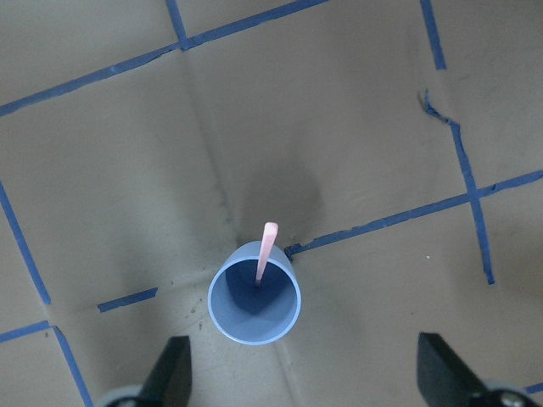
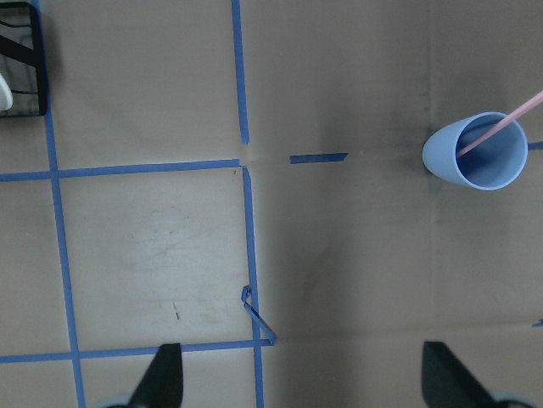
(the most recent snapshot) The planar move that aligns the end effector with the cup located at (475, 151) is 9.2 inches right and 3.5 inches up.
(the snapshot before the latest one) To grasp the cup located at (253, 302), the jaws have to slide left.
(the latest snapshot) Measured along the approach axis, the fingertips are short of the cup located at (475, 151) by 12.9 inches.
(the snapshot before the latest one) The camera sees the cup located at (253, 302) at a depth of 15.7 inches.
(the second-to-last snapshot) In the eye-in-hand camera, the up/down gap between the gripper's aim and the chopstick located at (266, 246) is 0.3 inches up.
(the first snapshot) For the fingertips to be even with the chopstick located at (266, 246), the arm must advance 6.7 inches.
